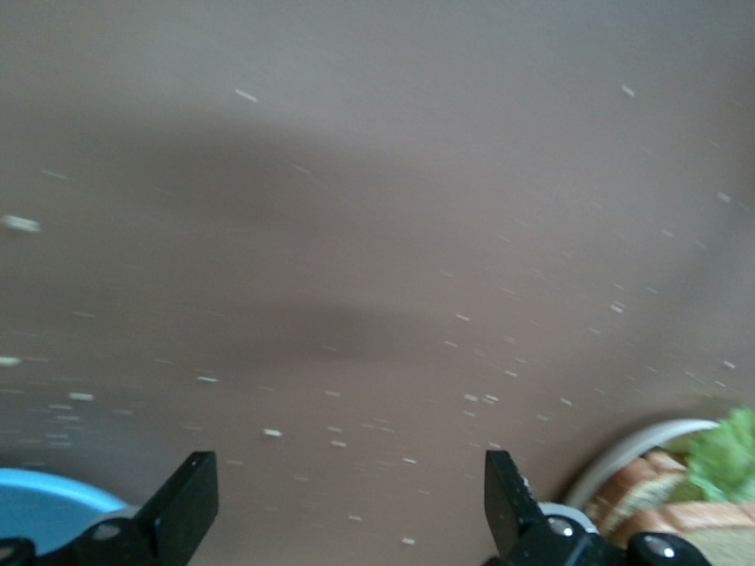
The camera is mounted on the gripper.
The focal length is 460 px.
From the fingertips, the distance to the sandwich at (660, 494) comes to 292 millimetres.
